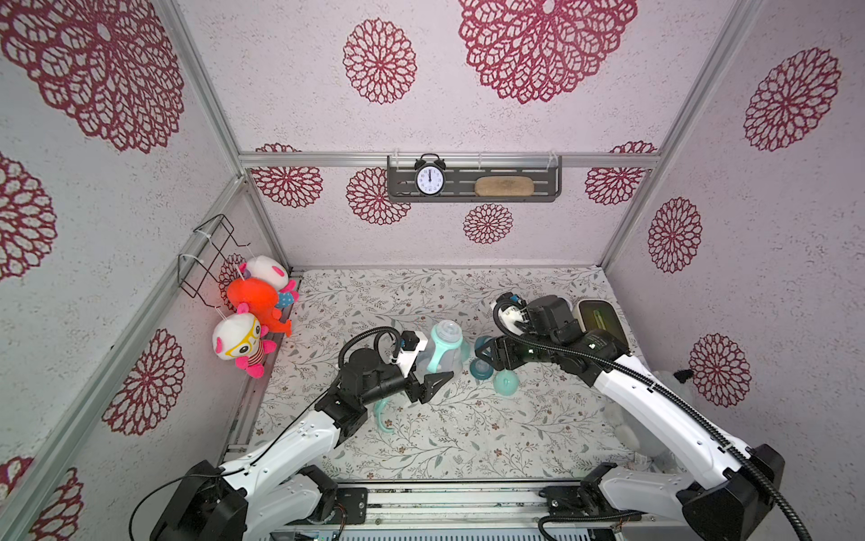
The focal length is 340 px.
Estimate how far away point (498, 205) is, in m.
1.099
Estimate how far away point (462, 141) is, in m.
0.929
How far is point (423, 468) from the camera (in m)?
0.810
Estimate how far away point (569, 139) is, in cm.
92.1
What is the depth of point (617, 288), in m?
1.194
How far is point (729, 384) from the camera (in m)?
0.767
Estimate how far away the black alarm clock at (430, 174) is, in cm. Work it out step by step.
True size: about 12.6 cm
Opposite edges: (430, 152), (430, 196)
Size in pixels = 196 - 152 = 44 px
Distance = focal length * true size / size in pixels = 340 * 12.6 / 44 = 97.4 cm
